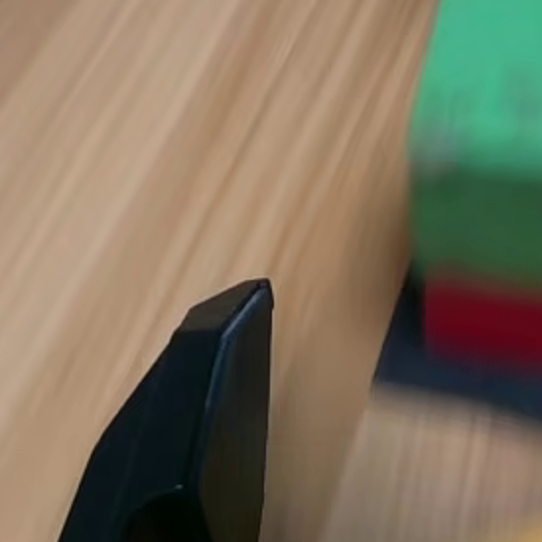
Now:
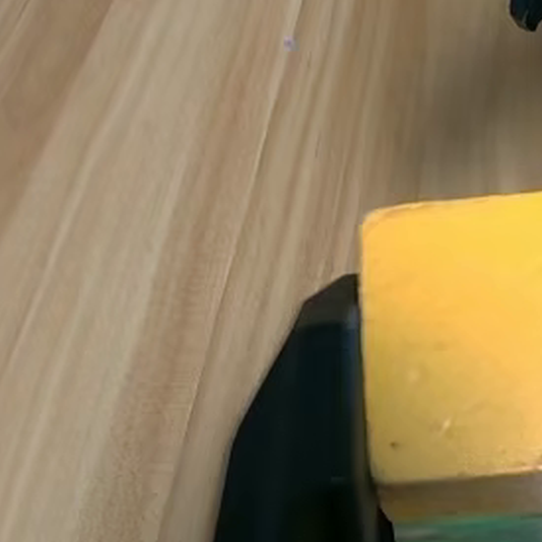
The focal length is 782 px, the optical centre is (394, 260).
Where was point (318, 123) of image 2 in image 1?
out of view
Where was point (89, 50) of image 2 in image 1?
out of view
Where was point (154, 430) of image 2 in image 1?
[189, 181]
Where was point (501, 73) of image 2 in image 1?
out of view
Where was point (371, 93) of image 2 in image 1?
out of view
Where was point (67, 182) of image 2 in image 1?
out of view
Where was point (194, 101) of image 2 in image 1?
out of view
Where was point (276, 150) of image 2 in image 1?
out of view
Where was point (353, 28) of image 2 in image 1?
out of view
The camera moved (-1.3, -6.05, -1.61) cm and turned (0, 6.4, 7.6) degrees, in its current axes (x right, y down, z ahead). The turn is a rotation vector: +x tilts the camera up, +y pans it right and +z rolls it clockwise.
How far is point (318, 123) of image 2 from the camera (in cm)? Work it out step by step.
In image 1: out of view, so can't triangulate
Depth by eye ≈ 27.5 cm
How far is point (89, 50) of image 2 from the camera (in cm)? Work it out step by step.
In image 1: out of view, so can't triangulate
Depth by eye ≈ 29.2 cm
